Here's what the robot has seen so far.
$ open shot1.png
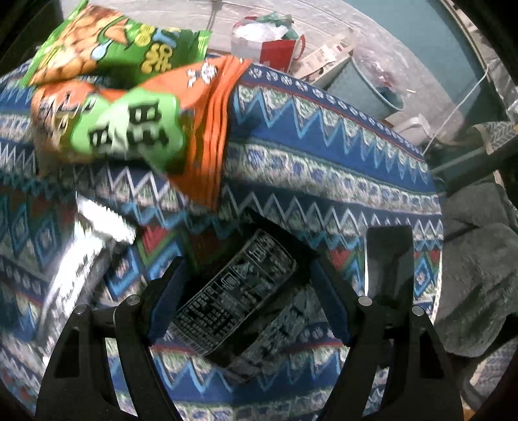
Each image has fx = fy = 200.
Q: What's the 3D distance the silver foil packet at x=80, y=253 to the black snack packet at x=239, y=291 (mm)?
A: Approx. 94 millimeters
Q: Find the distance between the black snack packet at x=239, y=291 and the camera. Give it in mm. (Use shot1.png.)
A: Approx. 101 millimeters
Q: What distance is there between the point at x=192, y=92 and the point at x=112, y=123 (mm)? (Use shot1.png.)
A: Approx. 37 millimeters
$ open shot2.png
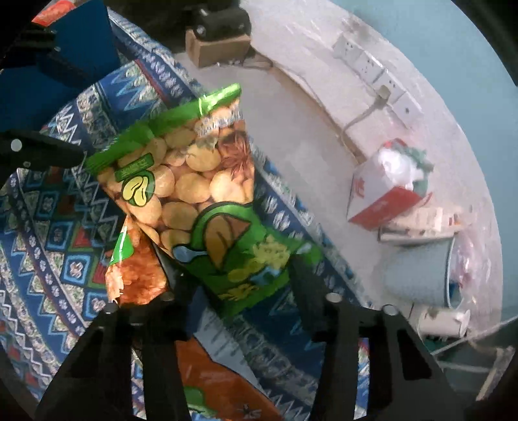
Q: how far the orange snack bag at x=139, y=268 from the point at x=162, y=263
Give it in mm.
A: Approx. 15 millimeters
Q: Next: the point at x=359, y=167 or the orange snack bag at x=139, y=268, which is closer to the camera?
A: The orange snack bag at x=139, y=268
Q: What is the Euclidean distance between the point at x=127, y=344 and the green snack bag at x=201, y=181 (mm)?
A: Approx. 73 millimeters
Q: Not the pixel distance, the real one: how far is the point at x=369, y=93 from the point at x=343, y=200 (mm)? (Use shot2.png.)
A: Approx. 364 millimeters
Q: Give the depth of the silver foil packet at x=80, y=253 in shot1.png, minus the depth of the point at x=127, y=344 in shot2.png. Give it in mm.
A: 27 millimeters
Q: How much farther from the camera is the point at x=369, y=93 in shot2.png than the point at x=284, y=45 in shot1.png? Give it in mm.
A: 81 millimeters
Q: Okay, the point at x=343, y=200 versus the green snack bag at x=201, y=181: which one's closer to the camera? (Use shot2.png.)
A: The green snack bag at x=201, y=181
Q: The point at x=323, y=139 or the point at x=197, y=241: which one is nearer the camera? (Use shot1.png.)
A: The point at x=197, y=241
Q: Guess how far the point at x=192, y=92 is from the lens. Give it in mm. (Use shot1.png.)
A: Approx. 74 millimeters
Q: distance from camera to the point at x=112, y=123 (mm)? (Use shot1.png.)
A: Approx. 62 millimeters
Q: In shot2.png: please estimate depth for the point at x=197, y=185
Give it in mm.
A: Approx. 76 millimeters
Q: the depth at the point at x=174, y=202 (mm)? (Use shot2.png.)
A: Approx. 77 millimeters
